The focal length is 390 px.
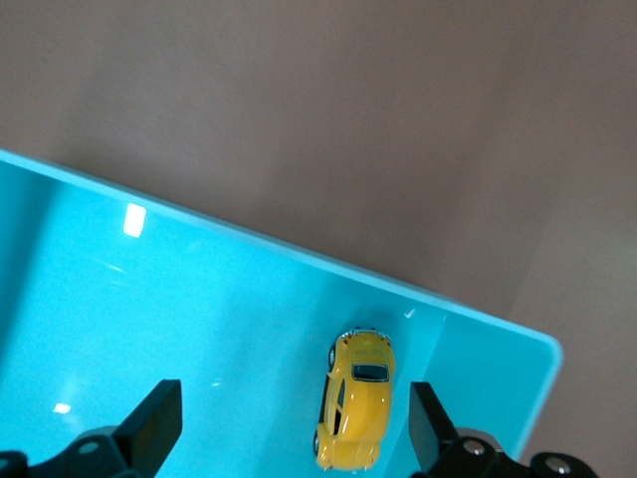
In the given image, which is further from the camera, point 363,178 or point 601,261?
point 601,261

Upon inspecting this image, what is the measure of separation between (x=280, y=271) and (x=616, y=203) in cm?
27.9

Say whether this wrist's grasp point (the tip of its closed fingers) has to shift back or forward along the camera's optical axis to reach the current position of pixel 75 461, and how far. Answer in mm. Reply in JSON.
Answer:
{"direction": "back", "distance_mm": 66}

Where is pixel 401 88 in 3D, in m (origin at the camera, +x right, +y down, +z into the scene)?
(0.056, -0.109, 0.269)

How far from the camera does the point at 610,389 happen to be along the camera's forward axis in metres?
0.338

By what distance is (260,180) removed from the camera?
26.0cm

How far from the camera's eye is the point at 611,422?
34.3 centimetres

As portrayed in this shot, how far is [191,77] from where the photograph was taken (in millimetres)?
244

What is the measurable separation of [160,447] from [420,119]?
0.248 metres

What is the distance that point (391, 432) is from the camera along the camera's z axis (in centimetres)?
29.8

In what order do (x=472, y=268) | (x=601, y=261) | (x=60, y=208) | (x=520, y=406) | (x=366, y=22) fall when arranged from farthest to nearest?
1. (x=601, y=261)
2. (x=472, y=268)
3. (x=366, y=22)
4. (x=60, y=208)
5. (x=520, y=406)

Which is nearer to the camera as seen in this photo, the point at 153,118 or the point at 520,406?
the point at 520,406

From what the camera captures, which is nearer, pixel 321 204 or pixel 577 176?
pixel 321 204

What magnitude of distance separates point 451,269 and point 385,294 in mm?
57

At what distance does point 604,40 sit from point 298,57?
0.236m

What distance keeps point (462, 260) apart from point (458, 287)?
0.021 meters

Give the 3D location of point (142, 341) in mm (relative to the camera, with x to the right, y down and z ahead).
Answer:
(-120, 66, 257)

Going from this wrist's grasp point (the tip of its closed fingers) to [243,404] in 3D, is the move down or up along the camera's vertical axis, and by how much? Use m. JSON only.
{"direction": "down", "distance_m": 0.054}

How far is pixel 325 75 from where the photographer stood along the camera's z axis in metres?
0.259

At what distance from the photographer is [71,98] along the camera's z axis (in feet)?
0.765

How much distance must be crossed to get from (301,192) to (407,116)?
9.3 centimetres

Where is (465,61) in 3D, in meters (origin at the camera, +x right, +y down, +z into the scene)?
(0.103, -0.130, 0.274)

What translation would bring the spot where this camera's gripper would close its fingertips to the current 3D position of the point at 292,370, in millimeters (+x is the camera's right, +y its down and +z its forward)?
(-11, 30, 114)

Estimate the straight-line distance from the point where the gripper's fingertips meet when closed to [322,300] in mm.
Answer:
113

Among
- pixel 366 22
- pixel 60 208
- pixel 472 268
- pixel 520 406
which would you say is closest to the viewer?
pixel 520 406

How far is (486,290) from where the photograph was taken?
30.3cm

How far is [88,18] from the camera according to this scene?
0.753 feet
